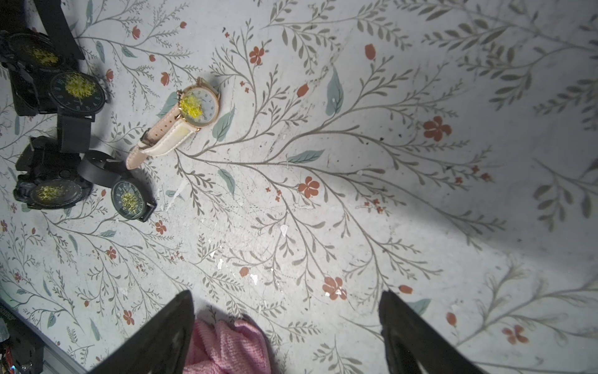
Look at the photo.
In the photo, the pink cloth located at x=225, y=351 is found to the left of the gripper.
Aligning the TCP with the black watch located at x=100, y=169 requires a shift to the left.
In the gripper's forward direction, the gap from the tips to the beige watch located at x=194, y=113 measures 11.2 centimetres.
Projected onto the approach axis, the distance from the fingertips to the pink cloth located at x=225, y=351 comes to 3.6 centimetres.
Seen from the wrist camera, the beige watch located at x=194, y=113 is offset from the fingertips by 7.9 centimetres to the left.
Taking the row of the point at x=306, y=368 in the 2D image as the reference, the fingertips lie above it.
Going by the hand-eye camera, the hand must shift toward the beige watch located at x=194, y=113 up.
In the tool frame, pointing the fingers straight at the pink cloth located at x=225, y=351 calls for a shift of 5.5 centimetres to the left and 10.9 centimetres down.
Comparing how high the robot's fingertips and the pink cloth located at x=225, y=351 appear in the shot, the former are higher.
